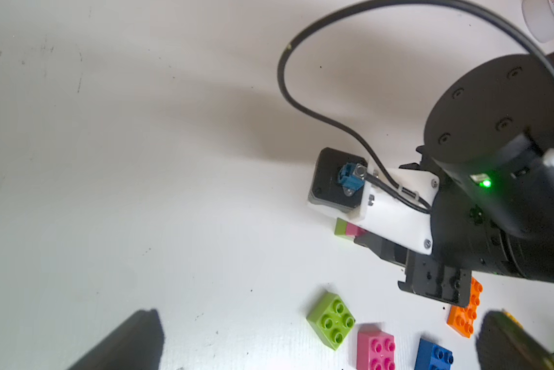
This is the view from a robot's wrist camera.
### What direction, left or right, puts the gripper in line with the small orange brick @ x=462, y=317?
Right.

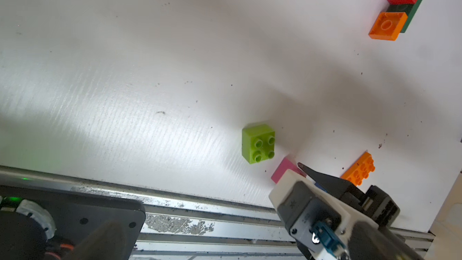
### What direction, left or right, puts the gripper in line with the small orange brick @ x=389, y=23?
Right.

